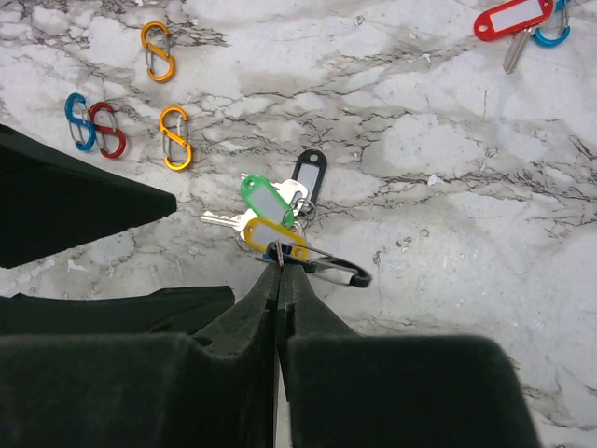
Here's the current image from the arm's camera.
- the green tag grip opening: 2.1 cm
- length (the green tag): 4.8 cm
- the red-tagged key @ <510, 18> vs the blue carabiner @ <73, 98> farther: The blue carabiner
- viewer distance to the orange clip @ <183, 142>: 27.6 cm
